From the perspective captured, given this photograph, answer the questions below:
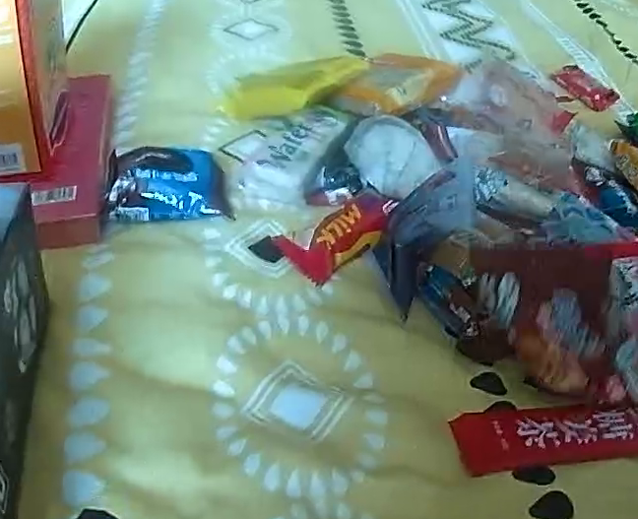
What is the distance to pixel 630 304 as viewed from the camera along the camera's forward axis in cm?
27.0

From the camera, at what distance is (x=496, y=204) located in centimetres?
32.6

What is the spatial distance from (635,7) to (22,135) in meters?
0.79

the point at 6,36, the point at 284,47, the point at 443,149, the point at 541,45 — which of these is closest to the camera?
the point at 6,36

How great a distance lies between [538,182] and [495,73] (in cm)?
12.3

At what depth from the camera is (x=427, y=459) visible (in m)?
0.23

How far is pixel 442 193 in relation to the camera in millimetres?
288

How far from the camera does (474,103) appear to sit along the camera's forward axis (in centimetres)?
40.1

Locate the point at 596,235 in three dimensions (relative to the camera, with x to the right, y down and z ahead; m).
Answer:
(0.144, -0.016, 0.296)

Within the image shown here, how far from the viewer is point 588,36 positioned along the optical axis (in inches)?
24.76

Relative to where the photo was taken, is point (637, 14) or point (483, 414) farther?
point (637, 14)

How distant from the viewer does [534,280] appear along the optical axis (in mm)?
279

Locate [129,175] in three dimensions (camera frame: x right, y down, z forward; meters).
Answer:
(-0.103, -0.048, 0.321)

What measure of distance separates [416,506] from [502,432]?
56 millimetres

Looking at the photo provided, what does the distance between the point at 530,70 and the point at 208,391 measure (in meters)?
0.44

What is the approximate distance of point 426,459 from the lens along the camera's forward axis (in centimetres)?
23.5
